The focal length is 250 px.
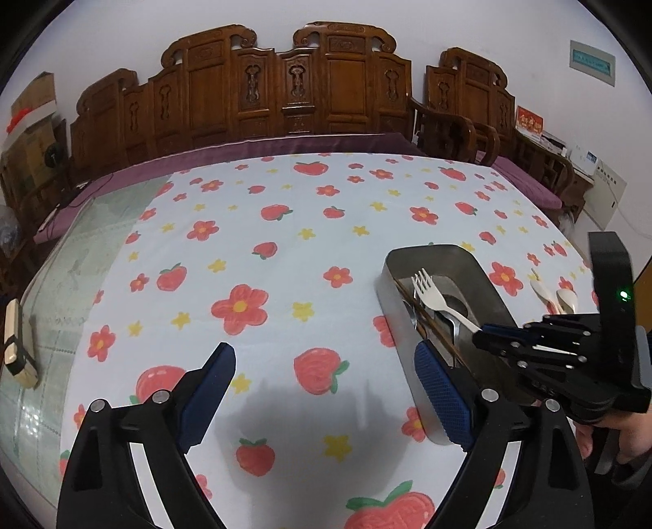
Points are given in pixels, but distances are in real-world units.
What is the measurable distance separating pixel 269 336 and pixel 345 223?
8.66 inches

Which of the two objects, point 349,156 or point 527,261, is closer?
point 527,261

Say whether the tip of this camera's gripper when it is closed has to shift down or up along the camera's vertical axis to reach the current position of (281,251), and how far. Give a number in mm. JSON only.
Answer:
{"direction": "up", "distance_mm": 71}

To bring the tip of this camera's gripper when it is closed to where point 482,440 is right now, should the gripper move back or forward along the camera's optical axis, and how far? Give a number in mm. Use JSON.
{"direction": "back", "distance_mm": 81}

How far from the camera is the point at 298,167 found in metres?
0.542

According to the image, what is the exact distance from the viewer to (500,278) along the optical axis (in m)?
0.321

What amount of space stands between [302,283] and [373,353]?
0.122 meters

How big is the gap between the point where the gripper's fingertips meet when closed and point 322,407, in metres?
0.114

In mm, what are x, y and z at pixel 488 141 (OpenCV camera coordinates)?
(623, -518, 702)

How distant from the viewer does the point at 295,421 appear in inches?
7.72

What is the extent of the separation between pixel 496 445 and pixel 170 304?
1.107ft

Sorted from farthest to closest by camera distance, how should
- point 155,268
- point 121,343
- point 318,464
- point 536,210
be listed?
point 536,210, point 155,268, point 121,343, point 318,464

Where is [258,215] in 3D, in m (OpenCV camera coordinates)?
(-0.112, -0.103, 0.403)

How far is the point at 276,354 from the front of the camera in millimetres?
242

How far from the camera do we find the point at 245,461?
0.546 feet

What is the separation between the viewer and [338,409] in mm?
205

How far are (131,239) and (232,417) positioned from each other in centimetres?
38.9

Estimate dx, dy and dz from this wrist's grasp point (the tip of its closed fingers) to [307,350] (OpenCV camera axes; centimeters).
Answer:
(-1.9, 4.0, 11.6)

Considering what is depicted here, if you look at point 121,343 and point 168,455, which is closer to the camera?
point 168,455

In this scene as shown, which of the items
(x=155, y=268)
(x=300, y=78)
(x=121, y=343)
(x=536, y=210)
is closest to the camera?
(x=121, y=343)

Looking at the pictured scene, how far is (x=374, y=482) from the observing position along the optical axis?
157 mm

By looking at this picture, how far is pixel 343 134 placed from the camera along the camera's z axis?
1.100m

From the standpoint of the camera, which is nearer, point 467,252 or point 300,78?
point 467,252

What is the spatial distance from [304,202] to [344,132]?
3.002 ft

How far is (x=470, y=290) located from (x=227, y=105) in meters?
1.291

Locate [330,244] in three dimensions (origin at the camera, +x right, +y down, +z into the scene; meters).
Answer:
(0.007, -0.047, 0.356)

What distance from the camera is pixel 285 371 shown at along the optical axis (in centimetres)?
23.0
